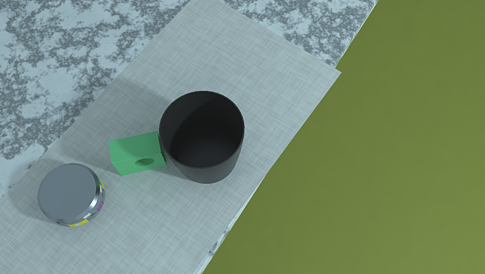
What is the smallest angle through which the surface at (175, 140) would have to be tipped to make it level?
82°.

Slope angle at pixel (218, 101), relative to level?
86°.

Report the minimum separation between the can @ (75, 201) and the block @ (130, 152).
2.7 cm.

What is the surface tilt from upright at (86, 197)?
90°.

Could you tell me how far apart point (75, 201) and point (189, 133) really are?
18.7 cm.

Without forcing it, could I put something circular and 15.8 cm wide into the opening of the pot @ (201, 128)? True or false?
False.

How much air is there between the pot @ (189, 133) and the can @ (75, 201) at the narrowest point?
10.5 cm.

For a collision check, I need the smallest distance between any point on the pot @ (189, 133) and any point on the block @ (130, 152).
0.9 cm.

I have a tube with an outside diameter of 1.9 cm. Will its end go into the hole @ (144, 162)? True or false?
True.

